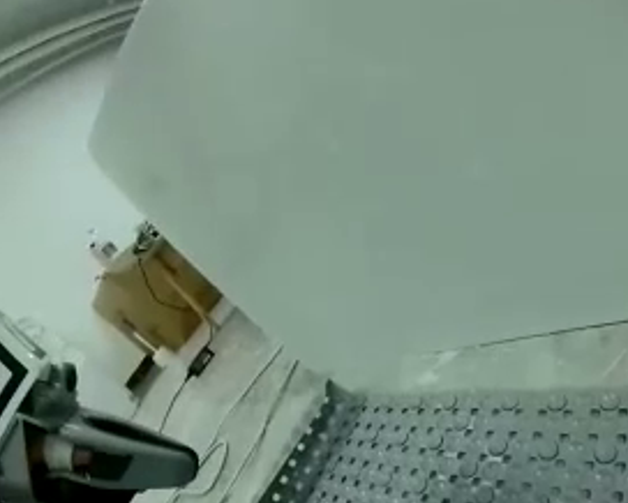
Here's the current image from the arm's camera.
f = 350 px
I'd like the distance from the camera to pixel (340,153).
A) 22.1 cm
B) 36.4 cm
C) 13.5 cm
B
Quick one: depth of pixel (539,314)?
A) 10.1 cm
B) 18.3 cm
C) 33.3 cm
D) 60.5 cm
C
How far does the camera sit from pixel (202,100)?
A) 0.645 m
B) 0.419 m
B
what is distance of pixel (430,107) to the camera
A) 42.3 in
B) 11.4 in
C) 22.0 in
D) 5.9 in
B
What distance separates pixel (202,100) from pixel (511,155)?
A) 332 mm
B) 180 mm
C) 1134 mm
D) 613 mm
A
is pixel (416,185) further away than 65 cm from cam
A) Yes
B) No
B
